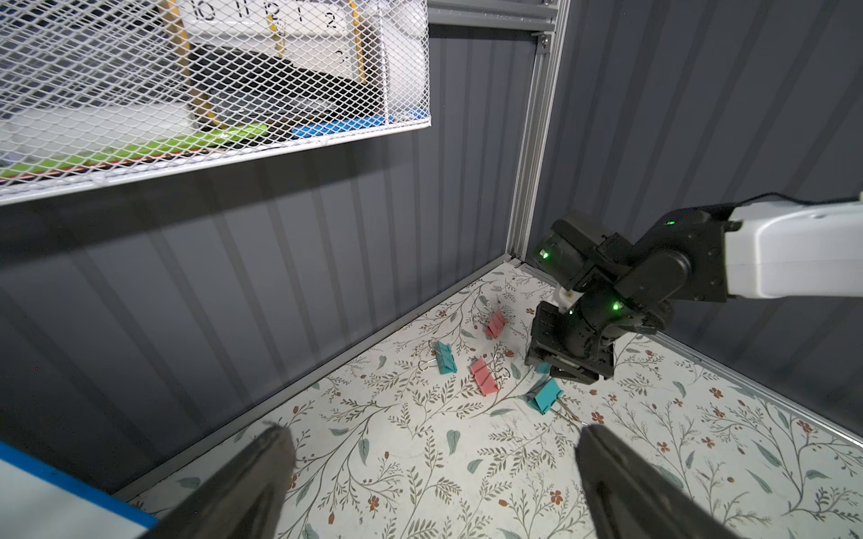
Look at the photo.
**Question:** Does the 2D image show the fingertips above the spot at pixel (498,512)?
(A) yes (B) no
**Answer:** A

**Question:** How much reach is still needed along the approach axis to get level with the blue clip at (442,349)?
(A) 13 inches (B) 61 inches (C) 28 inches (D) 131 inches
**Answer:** A

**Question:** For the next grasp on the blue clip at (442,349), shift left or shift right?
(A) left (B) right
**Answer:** B

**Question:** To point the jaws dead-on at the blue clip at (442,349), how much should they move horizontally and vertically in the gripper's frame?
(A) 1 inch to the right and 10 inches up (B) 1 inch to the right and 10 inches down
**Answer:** B

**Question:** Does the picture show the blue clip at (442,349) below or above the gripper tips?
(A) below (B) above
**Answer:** B

